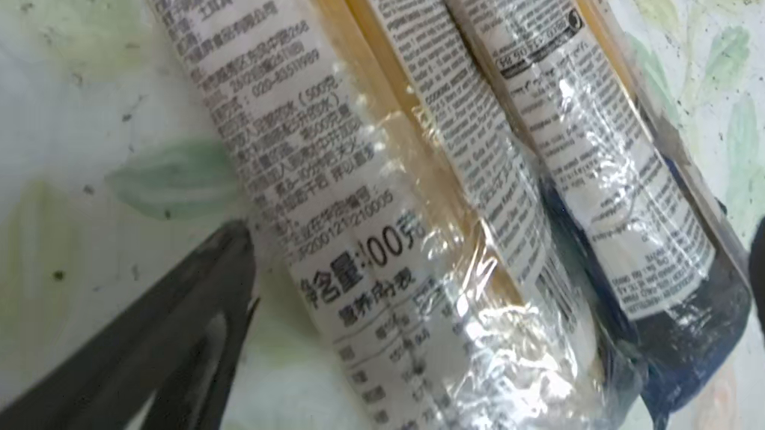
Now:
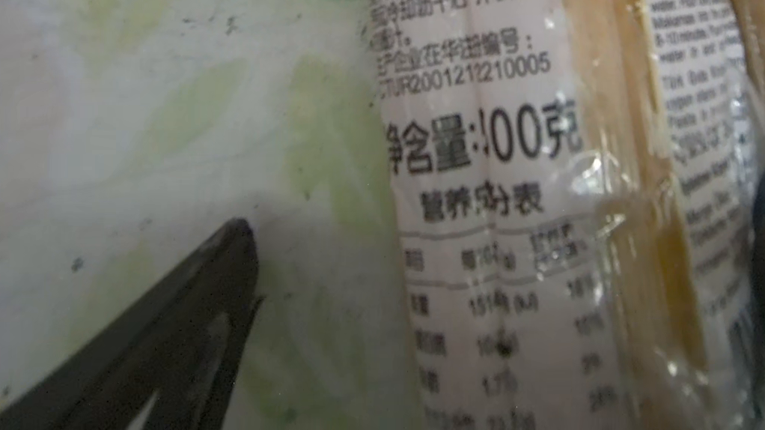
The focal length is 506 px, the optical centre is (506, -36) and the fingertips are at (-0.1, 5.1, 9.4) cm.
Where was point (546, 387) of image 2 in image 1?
[449, 375]
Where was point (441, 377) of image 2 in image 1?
[388, 410]
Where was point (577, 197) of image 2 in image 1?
[431, 261]
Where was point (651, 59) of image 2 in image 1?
[449, 159]
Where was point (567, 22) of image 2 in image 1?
[394, 166]
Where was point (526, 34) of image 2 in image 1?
[372, 186]
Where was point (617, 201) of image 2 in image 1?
[454, 252]
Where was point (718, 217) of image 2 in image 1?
[513, 225]
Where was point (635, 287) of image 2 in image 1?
[481, 291]
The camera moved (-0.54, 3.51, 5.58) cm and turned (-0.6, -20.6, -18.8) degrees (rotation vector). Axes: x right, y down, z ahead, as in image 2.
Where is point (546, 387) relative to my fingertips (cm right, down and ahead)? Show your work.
Match in image 1: (449, 375)
Lens distortion: small, but non-square pixels can throw off triangulation
Depth by eye ≈ 7.6 cm
Right of the camera ≈ 0.6 cm
Down from the camera ≈ 5.9 cm
Offset = (right, down, depth) - fingertips = (0.6, 5.9, 7.6) - (-0.1, 5.1, 9.4) = (0.7, 0.8, -1.8) cm
Would closing now pinch that exact spot? yes
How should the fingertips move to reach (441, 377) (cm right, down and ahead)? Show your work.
Match in image 1: (388, 410)
Lens distortion: small, but non-square pixels can throw off triangulation
Depth by eye ≈ 7.9 cm
Right of the camera ≈ -1.0 cm
Down from the camera ≈ 6.1 cm
Offset = (right, down, depth) - fingertips = (-1.0, 6.1, 7.9) - (-0.1, 5.1, 9.4) = (-0.9, 1.0, -1.5) cm
Would closing now pinch that exact spot? yes
